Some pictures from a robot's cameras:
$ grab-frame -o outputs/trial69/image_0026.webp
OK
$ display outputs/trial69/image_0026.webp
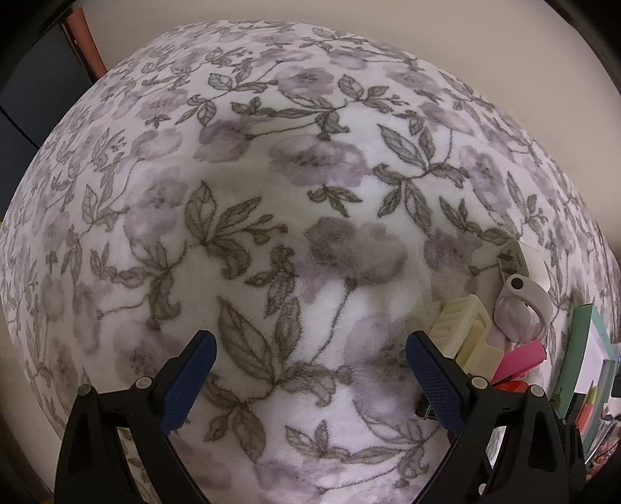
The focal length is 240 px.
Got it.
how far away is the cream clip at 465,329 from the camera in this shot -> 0.113 m
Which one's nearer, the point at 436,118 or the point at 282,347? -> the point at 282,347
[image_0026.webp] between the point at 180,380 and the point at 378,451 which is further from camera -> the point at 378,451
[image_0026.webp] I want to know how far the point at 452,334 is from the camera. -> 0.112 m
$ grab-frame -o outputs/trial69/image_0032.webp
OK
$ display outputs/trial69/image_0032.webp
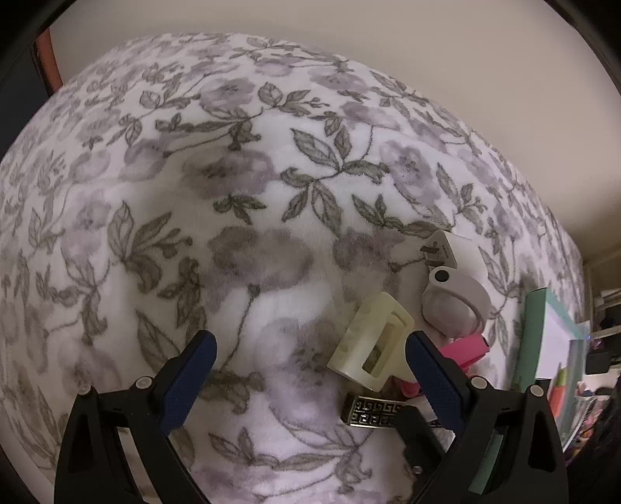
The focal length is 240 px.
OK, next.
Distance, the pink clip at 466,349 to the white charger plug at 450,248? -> 0.071 m
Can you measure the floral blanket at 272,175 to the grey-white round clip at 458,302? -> 0.162 m
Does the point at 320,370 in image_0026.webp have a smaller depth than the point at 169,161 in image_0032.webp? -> yes
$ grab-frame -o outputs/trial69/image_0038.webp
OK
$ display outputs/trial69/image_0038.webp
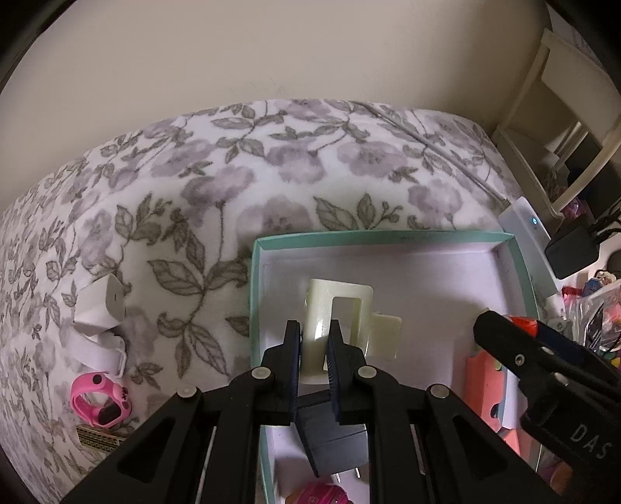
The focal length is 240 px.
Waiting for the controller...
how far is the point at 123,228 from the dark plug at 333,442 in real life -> 0.253 m
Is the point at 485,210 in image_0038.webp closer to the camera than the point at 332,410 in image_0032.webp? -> no
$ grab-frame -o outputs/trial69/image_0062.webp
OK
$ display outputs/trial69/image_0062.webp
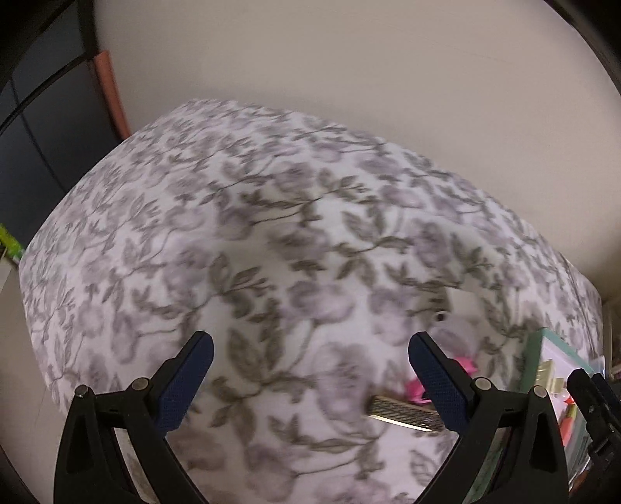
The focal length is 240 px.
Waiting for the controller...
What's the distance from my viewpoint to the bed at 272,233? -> 0.274 m
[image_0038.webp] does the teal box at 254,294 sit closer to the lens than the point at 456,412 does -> no
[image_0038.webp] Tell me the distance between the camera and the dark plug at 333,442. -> 0.104 m
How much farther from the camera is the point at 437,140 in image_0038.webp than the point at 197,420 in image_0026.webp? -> 0.129 m
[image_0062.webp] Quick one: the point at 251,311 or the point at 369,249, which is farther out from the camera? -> the point at 369,249
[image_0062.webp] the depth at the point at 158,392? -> 0.061 m
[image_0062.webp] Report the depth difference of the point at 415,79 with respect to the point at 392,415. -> 0.112 m
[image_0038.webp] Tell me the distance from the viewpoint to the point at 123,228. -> 0.183 m
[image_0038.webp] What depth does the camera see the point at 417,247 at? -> 0.172 m
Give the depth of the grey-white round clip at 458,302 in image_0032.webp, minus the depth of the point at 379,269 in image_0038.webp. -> -0.037 m
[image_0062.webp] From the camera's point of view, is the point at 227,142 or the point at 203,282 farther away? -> the point at 227,142
